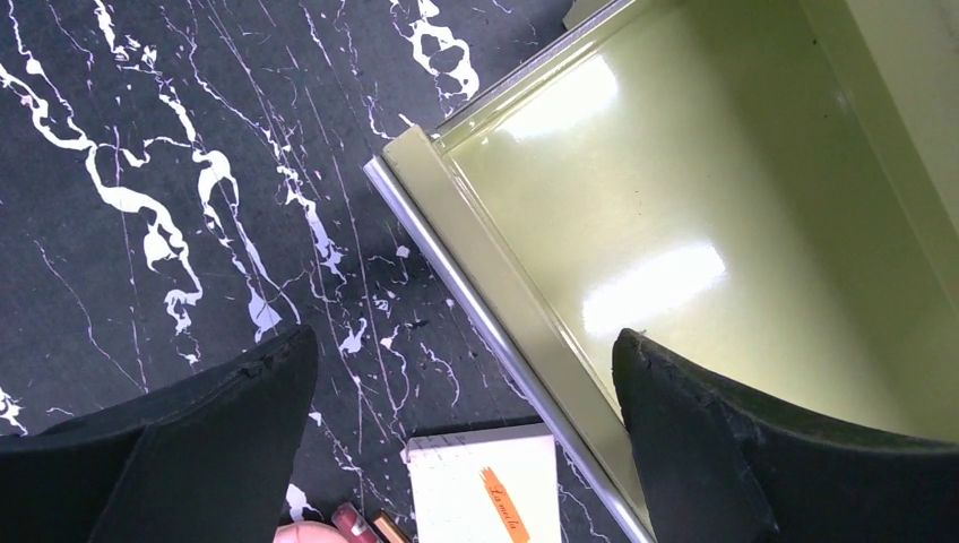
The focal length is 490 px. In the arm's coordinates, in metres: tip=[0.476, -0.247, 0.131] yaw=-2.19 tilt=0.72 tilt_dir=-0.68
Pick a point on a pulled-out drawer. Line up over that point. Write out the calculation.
Pulled-out drawer: at (679, 204)
Spot straight below the gripper: (454, 278)
Offset right in the image ≈ 0.095 m
Offset up in the image ≈ 0.039 m
Image right, in the arm's axes = (cos(yaw), sin(yaw)) = (cos(-2.19), sin(-2.19)) = (-0.580, -0.814)
Image up, in the arm's axes = (-sin(yaw), cos(yaw)) = (0.814, -0.580)
Move = offset right × image right + offset up × image up = 0.095 × (-0.580, -0.814) + 0.039 × (0.814, -0.580) = (-0.023, -0.100) m
Target = tip + move = (0.476, -0.247) + (-0.023, -0.100) = (0.453, -0.347) m
Distance to move = √((-0.023)² + (-0.100)²) = 0.103 m
Lined up before the move (within 0.02 m)? 0.103 ≥ 0.02, so no
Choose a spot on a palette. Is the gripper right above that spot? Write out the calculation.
Palette: at (486, 489)
Spot straight below the gripper: (454, 278)
Offset right in the image ≈ 0.017 m
Offset up in the image ≈ -0.114 m
Image right, in the arm's axes = (cos(yaw), sin(yaw)) = (cos(-2.19), sin(-2.19)) = (-0.580, -0.814)
Image up, in the arm's axes = (-sin(yaw), cos(yaw)) = (0.814, -0.580)
Move = offset right × image right + offset up × image up = 0.017 × (-0.580, -0.814) + (-0.114) × (0.814, -0.580) = (-0.103, 0.052) m
Target = tip + move = (0.476, -0.247) + (-0.103, 0.052) = (0.373, -0.195) m
Distance to move = √((-0.103)² + 0.052²) = 0.115 m
Lined up (within 0.02 m)? 0.115 ≥ 0.02, so no
